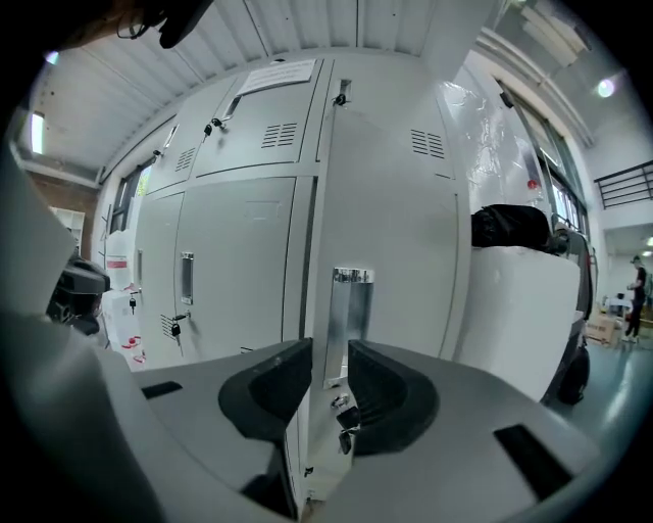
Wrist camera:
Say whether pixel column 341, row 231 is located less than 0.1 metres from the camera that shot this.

No

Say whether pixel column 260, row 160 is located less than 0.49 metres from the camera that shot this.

Yes

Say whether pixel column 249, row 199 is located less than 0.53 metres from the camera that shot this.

Yes

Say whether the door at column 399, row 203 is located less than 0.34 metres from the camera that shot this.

Yes

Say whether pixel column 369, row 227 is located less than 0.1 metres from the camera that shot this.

No

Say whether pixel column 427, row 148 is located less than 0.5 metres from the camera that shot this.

Yes

